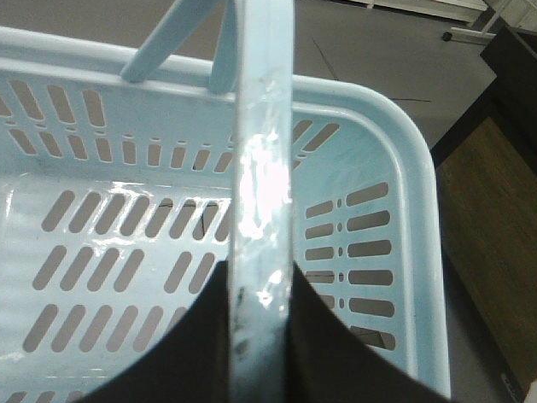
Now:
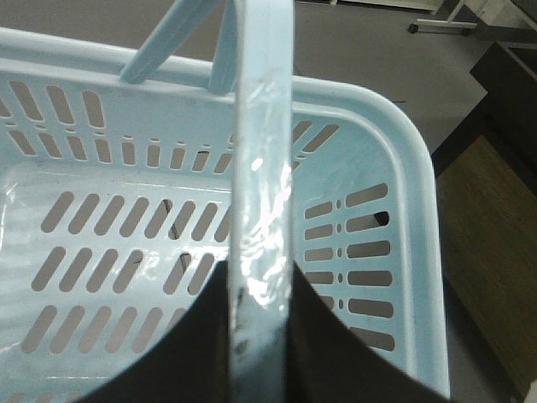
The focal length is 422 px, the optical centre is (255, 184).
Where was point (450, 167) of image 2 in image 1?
[458, 149]
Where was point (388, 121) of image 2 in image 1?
moved
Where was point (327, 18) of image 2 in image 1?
[361, 21]
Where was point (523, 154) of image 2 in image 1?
[525, 133]
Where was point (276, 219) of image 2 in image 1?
moved
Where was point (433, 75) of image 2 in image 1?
[462, 81]
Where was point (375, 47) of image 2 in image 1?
[405, 50]
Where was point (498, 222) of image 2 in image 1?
[498, 200]
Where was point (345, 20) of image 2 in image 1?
[378, 24]
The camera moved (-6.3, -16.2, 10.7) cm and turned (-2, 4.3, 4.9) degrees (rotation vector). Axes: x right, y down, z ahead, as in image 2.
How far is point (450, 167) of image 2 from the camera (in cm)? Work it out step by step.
Same point in image 1: (458, 149)
Lens distortion: small
Without the rotation = (458, 149) rotated by (2, -4.3, -4.9) degrees = (417, 120)
Disparity in y = 120 − 167 = -47 px
Pixels from centre = 120 − 184 = -64 px
Depth = (focal length × move down − pixels from centre × move ahead) ÷ disparity = (422 × (-16.2) − (-64) × 10.7) ÷ (-47) = (-6836.4 − (-684.8)) ÷ (-47) = -6151.6 ÷ (-47) = 130.9 cm
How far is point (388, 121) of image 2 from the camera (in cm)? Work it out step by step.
Same point in image 1: it moved, so can't triangulate
Depth ≈ 22.7 cm
